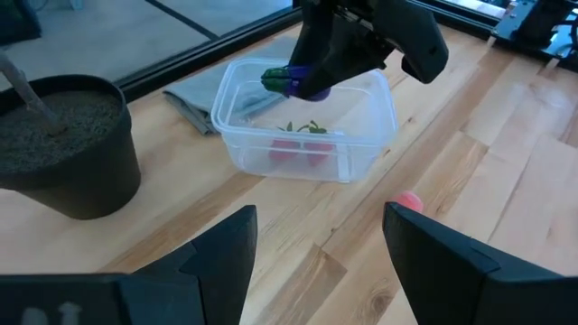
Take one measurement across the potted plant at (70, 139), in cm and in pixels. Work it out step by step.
Actual span: about 13.6 cm
Endpoints: (70, 75), (70, 217)
Apparent span = 217 - 75 = 142 px
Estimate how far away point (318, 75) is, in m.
0.257
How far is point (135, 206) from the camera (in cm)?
30.2
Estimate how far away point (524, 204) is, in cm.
32.4
